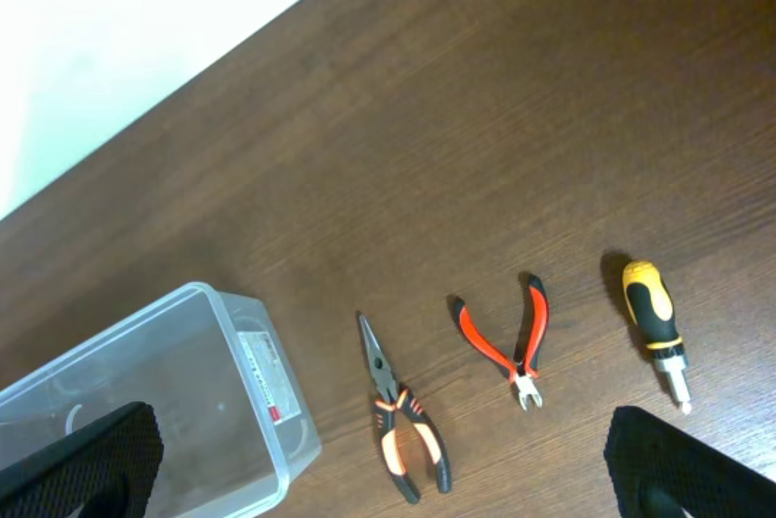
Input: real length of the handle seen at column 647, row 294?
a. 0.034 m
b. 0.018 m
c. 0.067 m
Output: c
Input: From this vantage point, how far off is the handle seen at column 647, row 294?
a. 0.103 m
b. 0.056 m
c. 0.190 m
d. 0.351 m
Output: d
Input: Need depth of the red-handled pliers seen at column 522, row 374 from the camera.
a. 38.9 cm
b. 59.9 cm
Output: a
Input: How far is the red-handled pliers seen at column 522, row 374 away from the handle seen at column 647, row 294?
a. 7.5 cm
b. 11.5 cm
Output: b
